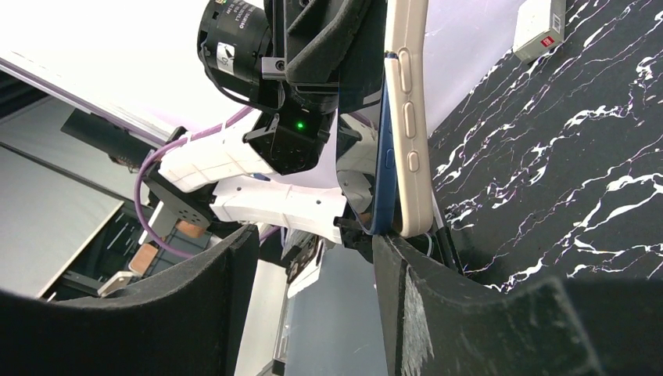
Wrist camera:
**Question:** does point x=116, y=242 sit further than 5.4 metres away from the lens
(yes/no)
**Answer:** No

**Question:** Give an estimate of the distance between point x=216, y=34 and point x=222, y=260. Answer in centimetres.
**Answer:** 20.6 centimetres or so.

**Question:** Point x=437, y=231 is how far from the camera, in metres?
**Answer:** About 0.500 metres from the camera.

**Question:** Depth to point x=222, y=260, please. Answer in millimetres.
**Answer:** Maybe 100 millimetres.

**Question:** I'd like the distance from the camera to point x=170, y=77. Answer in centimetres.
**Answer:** Estimated at 66.2 centimetres.

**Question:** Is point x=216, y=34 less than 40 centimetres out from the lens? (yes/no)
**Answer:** Yes

